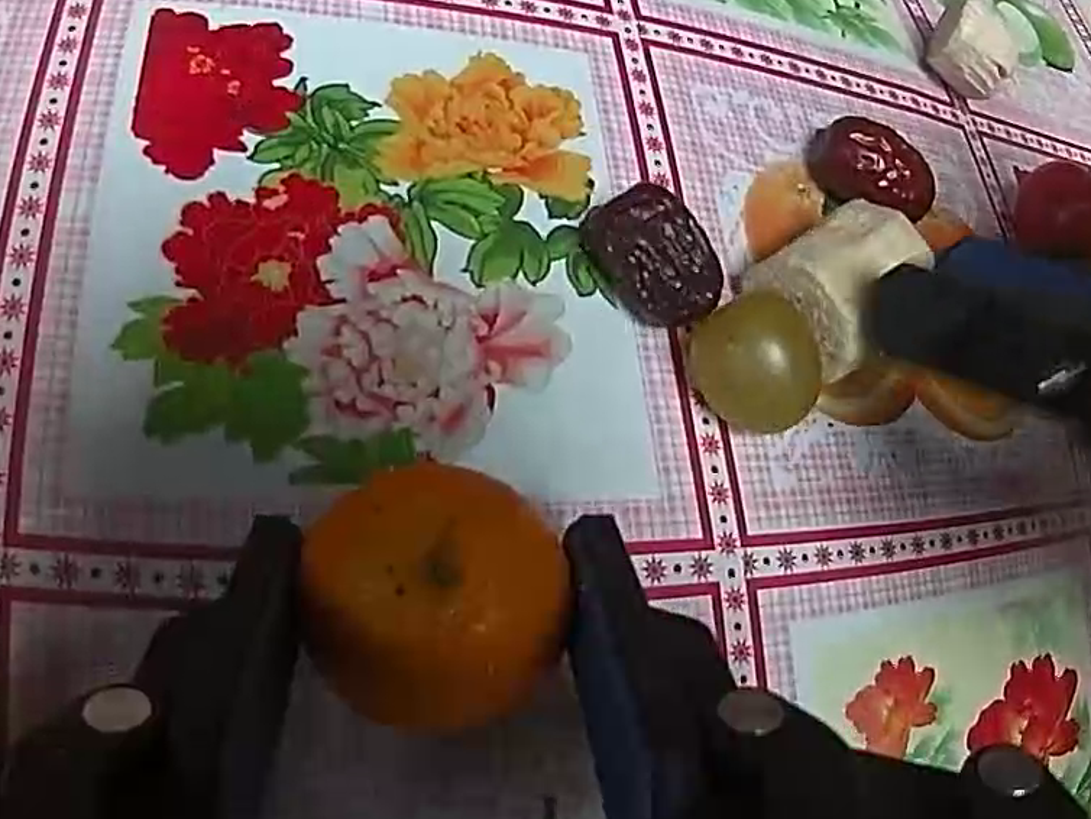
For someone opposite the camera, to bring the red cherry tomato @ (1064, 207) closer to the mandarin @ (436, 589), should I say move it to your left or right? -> right
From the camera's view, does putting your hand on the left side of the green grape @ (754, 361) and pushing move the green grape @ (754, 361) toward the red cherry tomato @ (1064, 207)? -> yes
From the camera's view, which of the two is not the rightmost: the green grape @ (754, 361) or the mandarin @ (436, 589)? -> the mandarin
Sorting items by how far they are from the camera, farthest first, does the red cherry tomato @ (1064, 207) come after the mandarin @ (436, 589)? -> no
